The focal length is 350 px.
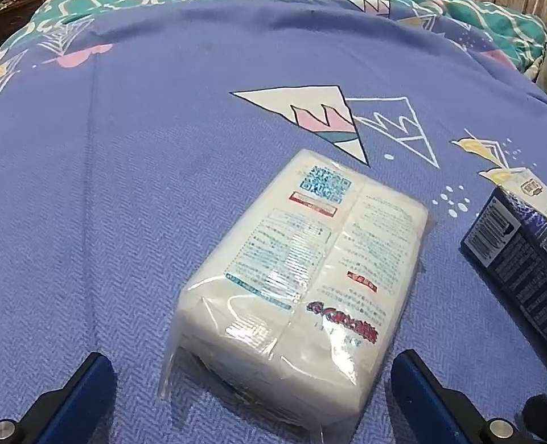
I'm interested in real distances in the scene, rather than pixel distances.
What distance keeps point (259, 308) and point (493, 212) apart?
0.122m

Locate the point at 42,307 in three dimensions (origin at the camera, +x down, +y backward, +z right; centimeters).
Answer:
(3.3, -11.9, -9.5)

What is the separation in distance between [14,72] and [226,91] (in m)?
0.267

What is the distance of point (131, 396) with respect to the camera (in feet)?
0.335

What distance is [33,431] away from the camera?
57 mm

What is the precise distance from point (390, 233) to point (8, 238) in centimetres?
17.6

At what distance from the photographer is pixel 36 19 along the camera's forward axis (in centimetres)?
46.9

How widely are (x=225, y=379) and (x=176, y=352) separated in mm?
21

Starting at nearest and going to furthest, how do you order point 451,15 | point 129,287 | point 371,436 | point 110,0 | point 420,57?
point 371,436
point 129,287
point 420,57
point 110,0
point 451,15

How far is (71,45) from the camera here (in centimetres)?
32.6

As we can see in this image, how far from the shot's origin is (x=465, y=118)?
282 millimetres

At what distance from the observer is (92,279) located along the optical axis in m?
0.131

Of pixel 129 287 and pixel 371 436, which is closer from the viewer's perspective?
pixel 371 436

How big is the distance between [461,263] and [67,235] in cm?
19.5

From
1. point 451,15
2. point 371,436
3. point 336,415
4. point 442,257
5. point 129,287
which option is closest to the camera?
point 336,415

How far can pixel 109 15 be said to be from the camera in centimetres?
37.5

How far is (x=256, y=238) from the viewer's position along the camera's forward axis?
0.362ft

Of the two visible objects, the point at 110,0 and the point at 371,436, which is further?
the point at 110,0

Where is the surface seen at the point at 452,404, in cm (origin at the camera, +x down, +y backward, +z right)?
(4.7, -7.5, 4.9)

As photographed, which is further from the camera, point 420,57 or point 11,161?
point 420,57

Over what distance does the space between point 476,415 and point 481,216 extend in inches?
4.21

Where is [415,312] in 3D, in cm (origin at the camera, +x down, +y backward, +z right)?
(3.8, -13.9, 6.2)

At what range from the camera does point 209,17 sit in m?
0.371
